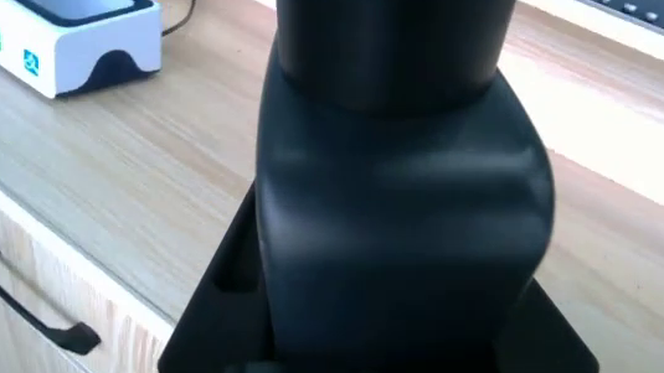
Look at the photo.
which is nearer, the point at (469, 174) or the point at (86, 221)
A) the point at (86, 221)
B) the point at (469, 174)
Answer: B) the point at (469, 174)
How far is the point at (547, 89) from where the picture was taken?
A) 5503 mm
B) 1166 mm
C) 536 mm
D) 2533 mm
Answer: C) 536 mm
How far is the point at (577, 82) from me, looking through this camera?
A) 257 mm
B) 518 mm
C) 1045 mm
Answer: B) 518 mm
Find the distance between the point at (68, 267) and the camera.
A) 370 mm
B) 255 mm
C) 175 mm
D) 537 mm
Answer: B) 255 mm
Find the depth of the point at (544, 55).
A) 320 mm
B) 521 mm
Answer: B) 521 mm
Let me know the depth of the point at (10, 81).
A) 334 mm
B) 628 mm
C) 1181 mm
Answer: A) 334 mm
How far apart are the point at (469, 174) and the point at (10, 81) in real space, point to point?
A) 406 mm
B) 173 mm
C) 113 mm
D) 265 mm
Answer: A) 406 mm
